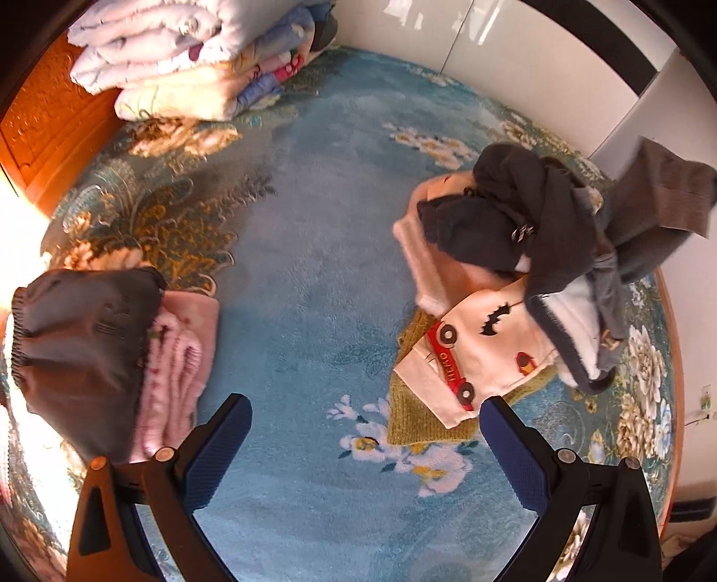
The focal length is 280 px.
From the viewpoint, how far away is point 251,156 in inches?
15.53

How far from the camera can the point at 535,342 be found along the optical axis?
10.55 inches

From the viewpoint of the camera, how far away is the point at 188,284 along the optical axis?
0.304m

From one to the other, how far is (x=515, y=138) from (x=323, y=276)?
30.66 inches

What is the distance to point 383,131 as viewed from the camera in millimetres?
483

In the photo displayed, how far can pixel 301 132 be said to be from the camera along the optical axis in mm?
438

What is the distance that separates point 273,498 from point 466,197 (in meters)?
0.419

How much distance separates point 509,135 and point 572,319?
0.700 m

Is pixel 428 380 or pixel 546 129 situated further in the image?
pixel 546 129

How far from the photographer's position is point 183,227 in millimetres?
330

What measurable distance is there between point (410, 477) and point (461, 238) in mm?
280

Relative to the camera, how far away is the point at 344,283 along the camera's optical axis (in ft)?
1.129

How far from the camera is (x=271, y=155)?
0.401m

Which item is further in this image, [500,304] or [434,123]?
[434,123]

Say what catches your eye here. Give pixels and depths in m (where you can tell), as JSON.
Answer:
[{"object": "olive knit", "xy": [408, 421], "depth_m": 0.291}, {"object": "dark brown garment", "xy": [85, 340]}, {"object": "blue floral blanket", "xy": [314, 278], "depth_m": 0.339}, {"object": "wooden headboard", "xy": [49, 126]}, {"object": "bat", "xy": [491, 321], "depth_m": 0.283}]

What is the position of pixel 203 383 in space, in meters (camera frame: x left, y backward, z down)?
(0.167, -0.250, 0.078)

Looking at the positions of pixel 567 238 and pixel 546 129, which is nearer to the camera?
pixel 567 238

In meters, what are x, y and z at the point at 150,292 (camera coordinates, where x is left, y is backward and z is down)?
(0.196, -0.201, -0.017)
